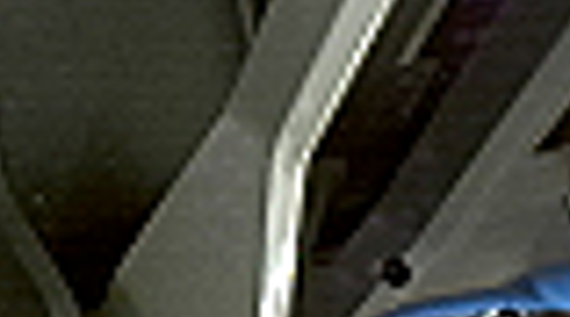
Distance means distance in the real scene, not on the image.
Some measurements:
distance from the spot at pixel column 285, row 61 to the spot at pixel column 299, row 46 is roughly 0.6 centimetres
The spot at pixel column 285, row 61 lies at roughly 18.8 centimetres from the camera.
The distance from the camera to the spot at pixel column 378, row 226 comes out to 18.1 centimetres.
